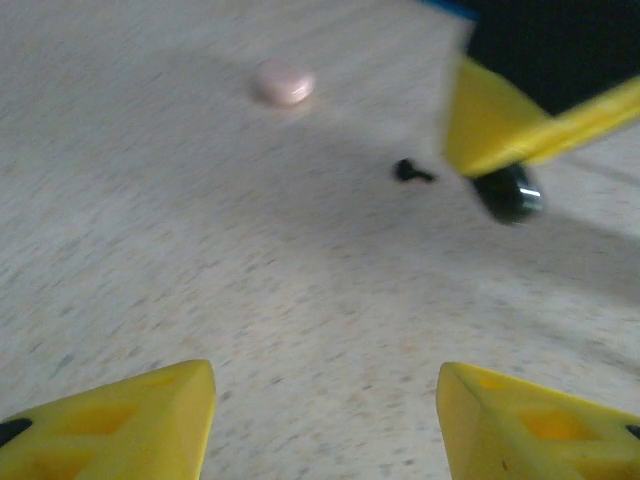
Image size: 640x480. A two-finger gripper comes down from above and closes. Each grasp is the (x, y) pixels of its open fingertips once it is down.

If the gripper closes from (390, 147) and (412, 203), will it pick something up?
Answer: Yes

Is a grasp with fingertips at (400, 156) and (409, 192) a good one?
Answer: Yes

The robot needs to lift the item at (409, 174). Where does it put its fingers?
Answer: [[401, 156], [413, 193]]

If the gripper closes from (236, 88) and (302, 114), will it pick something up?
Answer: No

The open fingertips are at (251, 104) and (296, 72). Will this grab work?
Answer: Yes

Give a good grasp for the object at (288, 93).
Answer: [[241, 85], [322, 95]]

